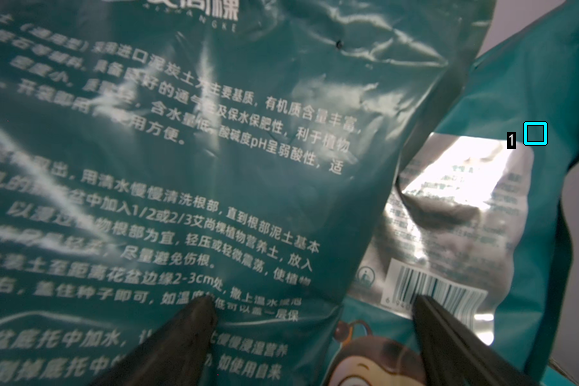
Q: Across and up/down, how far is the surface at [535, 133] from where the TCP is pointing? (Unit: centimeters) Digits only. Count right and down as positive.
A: (9.5, -6.7)
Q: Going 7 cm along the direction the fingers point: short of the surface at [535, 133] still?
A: Nope
